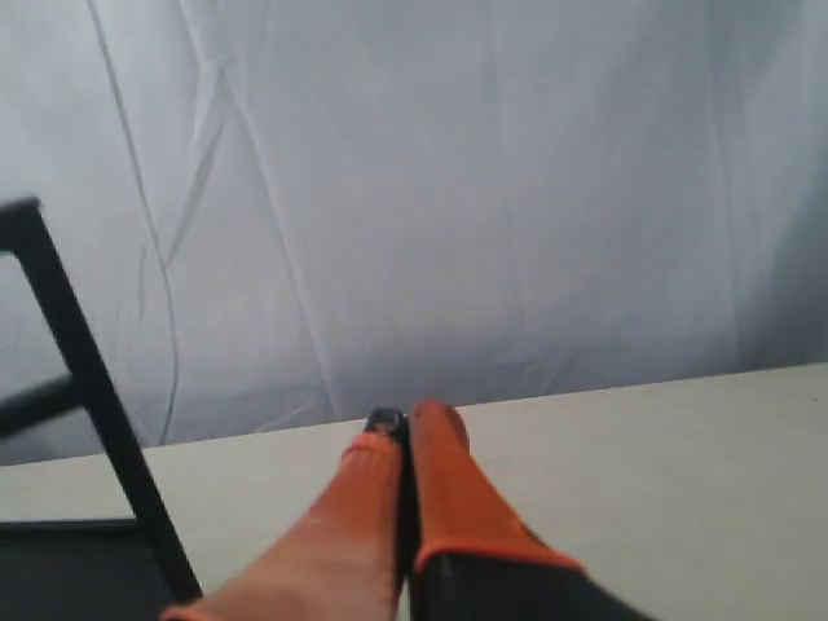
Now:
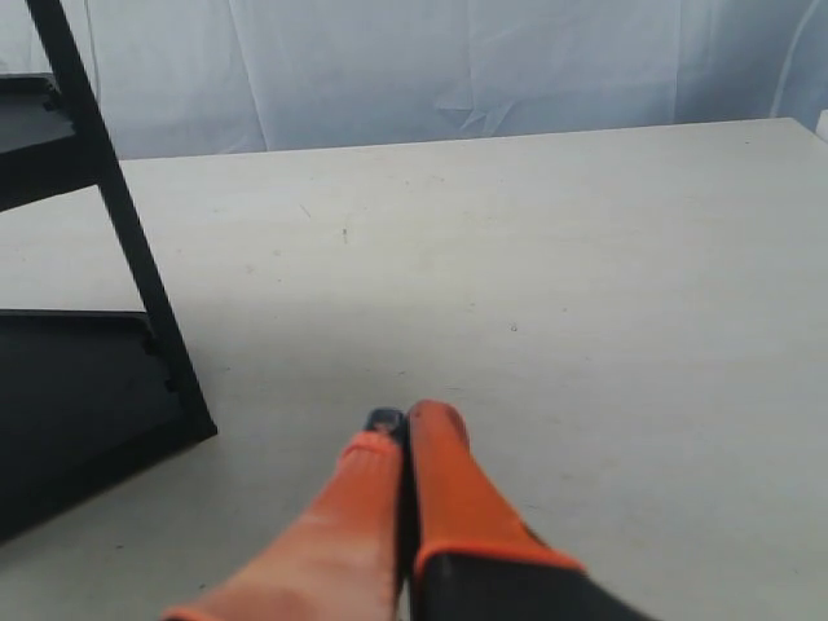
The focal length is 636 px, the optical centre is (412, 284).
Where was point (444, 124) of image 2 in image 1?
[503, 377]
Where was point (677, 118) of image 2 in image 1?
[737, 368]
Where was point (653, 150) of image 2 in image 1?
[722, 421]
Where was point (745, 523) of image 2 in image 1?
out of view
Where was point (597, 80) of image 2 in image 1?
[650, 333]
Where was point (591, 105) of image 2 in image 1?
[648, 354]
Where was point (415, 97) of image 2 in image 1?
[473, 356]
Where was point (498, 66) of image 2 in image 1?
[551, 326]
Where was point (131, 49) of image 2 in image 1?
[207, 333]
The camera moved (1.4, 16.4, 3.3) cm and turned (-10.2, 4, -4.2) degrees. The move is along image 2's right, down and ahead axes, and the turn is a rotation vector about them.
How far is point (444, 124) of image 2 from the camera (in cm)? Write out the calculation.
Same point in image 1: (503, 377)
Lens distortion: small
Corrected for the turn = (503, 377) rotated by (10.2, -4, 4.2) degrees = (454, 268)
Parallax in y = 268 - 124 = 144 px
Pixels from centre = 268 - 284 = -16 px
Depth = (focal length * move down - pixels from centre * move ahead) / parallax = (636 * 16.4 - (-16) * 3.3) / 144 = (10430.4 - (-52.8)) / 144 = 10483.2 / 144 = 72.8 cm
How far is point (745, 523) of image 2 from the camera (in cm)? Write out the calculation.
Same point in image 1: out of view, so can't triangulate
Depth by eye ≈ 28.2 cm
